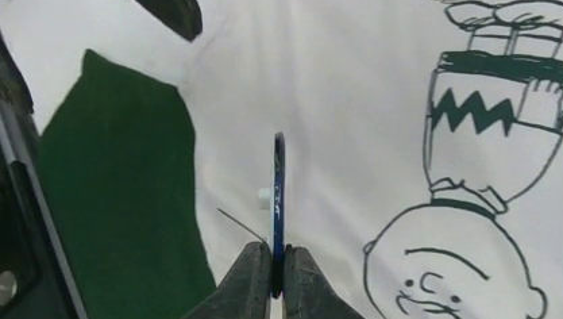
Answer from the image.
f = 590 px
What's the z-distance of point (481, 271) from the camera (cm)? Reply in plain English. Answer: The range from the camera to point (481, 271) is 30.5 centimeters.
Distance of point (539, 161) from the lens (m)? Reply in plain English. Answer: Measured from the camera, point (539, 161) is 0.306 meters away.
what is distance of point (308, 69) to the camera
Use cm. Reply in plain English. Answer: In camera coordinates, point (308, 69) has a depth of 40.7 centimeters.
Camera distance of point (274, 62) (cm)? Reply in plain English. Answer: Point (274, 62) appears at a camera distance of 42.4 centimeters.
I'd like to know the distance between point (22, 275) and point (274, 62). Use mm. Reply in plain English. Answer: The straight-line distance between point (22, 275) and point (274, 62) is 290 millimeters.
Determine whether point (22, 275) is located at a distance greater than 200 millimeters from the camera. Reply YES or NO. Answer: YES
